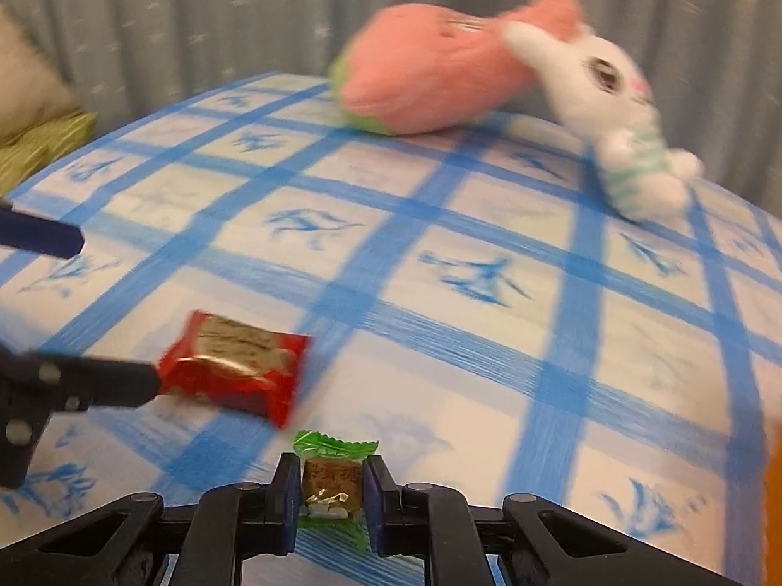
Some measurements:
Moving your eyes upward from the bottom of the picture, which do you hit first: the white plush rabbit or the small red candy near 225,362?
the small red candy
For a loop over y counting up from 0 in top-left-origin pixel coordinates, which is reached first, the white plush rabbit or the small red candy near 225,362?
the white plush rabbit
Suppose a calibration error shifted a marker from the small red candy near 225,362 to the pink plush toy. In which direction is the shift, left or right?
right
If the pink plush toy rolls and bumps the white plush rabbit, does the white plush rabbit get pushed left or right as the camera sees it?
right
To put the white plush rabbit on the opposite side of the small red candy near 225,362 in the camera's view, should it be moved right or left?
left
